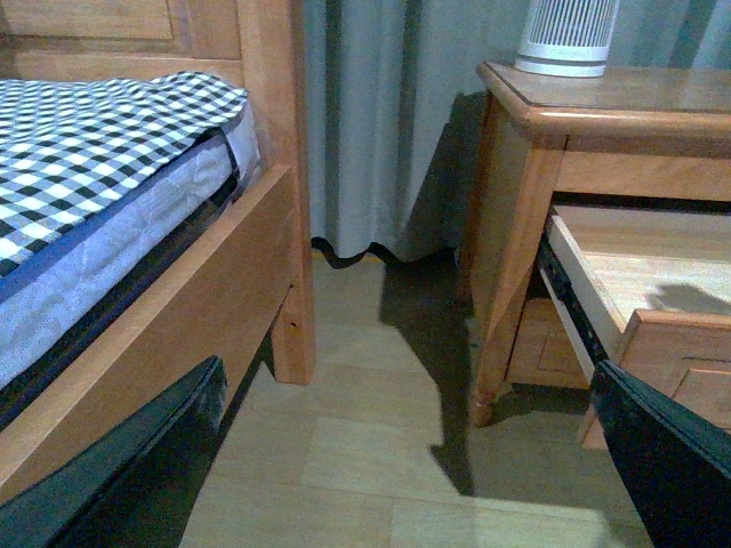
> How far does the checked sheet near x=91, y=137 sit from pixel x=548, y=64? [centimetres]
Estimated: 58.2 cm.
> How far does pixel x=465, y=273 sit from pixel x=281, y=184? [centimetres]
Estimated: 51.1 cm.
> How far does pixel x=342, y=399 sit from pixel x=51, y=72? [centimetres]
Estimated: 58.9 cm.
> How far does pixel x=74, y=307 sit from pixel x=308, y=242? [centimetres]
Estimated: 41.8 cm.
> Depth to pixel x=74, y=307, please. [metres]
Approximately 0.241 m.
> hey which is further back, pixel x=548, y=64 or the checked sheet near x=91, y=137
The farther one is pixel x=548, y=64.
